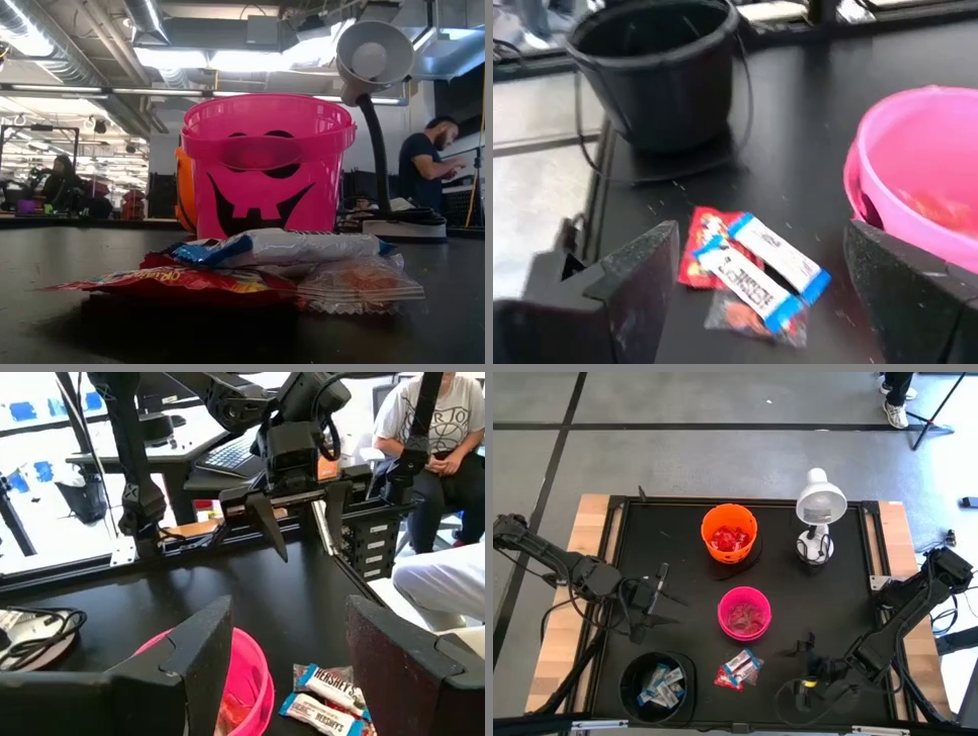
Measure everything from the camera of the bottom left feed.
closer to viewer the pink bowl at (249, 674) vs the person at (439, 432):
the pink bowl
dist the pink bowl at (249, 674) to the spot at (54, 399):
337.0 cm
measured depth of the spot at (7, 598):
66.3 cm
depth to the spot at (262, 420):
43.2 cm
